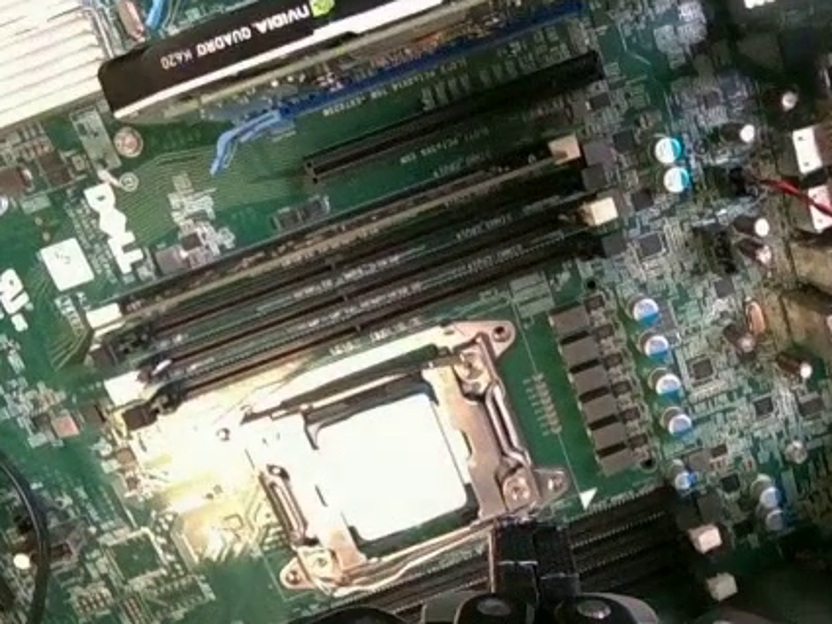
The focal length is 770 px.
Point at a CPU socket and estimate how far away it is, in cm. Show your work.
Pixel: (388, 452)
Edges: (271, 502), (514, 420)
Size in pixels = sqrt((514 - 271)**2 + (502 - 420)**2) = 256 px
Physical size ~ 8.2 cm
Depth = focal length * physical size / size in pixels = 770 * 8.2 / 256 = 24.7 cm
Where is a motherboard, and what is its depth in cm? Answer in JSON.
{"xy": [302, 194], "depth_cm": 22.9}
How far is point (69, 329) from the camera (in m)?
0.23
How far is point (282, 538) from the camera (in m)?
0.26
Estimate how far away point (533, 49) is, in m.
0.22
